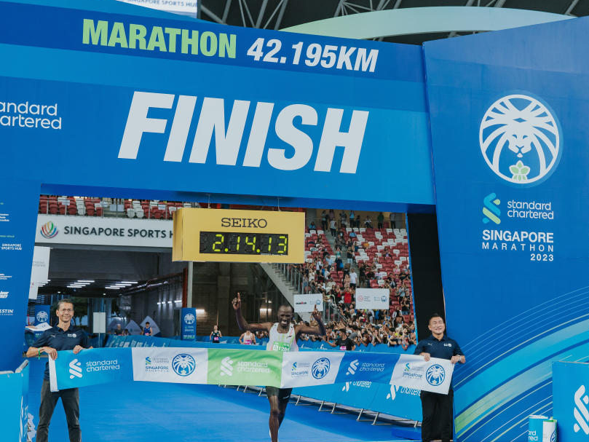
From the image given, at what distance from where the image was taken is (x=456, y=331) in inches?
390

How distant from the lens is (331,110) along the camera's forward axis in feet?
32.2

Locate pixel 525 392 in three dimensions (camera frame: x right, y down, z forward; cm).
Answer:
(321, 239, 1006)

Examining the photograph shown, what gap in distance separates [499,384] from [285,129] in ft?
15.0

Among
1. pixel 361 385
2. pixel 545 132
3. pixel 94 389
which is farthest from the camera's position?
pixel 94 389

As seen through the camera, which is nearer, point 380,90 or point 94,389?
point 380,90

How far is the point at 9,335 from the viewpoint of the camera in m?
8.27

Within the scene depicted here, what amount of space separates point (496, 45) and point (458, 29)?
15942 millimetres

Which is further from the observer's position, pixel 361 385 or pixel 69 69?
pixel 361 385

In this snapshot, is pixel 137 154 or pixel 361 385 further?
pixel 361 385

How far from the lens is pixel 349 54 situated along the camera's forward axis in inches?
392

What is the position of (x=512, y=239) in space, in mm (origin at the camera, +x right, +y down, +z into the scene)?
(3074, 258, 10263)

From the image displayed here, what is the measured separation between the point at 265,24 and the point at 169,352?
26.1 metres

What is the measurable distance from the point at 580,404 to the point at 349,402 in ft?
19.6

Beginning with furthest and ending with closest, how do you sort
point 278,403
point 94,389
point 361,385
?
point 94,389 → point 361,385 → point 278,403

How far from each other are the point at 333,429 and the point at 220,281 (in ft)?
74.7

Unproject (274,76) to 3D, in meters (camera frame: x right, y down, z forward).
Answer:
(-0.27, -1.93, 9.67)

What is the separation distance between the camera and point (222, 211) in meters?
9.34

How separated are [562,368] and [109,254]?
29.7m

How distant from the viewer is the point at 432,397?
9516 millimetres

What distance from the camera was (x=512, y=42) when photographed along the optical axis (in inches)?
413

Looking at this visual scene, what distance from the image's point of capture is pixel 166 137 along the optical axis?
9.22 meters

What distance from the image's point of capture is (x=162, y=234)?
29.0 m
